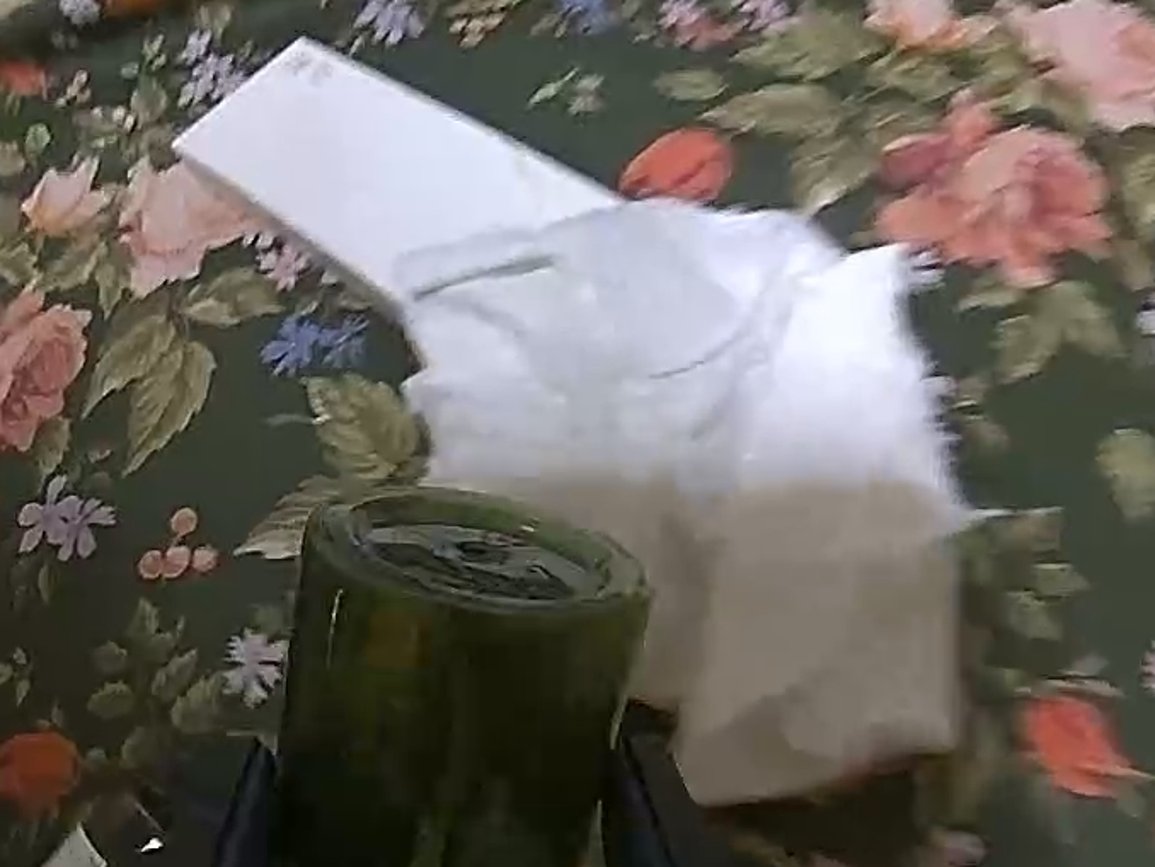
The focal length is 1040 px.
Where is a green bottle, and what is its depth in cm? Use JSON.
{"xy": [462, 644], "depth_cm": 9.5}
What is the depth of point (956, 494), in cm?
17.7
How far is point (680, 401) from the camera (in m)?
0.182
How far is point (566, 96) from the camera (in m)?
0.257
